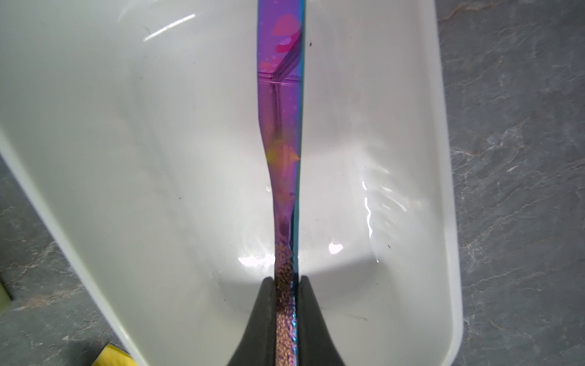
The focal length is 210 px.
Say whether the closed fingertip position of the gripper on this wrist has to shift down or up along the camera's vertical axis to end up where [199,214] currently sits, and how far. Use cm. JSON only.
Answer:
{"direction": "up", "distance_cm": 2.3}

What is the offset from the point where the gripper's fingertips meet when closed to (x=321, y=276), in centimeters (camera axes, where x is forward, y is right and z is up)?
(7.5, 2.9, -2.8)

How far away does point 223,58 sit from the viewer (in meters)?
0.129

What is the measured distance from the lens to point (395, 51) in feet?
0.430

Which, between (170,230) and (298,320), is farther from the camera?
(170,230)

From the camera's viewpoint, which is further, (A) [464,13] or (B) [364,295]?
(B) [364,295]

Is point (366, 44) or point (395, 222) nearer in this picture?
point (366, 44)

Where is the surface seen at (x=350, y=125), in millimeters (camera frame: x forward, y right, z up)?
(141, 44, 32)

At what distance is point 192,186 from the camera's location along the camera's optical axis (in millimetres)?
148

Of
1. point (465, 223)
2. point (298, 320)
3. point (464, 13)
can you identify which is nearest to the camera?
point (298, 320)

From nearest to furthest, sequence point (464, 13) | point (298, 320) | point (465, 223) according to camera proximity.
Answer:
point (298, 320) → point (464, 13) → point (465, 223)

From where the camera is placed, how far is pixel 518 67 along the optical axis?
136mm

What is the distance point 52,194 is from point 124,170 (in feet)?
0.190

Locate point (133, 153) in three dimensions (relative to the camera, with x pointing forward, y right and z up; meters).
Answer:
(0.142, -0.107, 0.014)

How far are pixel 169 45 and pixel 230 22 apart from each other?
40mm

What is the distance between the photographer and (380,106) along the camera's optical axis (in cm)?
13.9

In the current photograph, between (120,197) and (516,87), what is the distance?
0.943 ft

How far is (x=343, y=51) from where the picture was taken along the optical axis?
130mm

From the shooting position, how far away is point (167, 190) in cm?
14.9

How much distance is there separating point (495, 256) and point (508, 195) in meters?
0.051

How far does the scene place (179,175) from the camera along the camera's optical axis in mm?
146

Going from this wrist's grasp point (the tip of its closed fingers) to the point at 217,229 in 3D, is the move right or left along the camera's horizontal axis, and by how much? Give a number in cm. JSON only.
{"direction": "left", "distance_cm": 5.3}

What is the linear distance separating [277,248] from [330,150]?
8.3cm

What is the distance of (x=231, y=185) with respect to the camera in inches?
5.87

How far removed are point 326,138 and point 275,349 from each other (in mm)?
112

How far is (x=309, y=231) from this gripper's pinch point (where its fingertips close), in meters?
0.067

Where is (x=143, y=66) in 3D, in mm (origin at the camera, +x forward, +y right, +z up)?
(128, -90, 64)
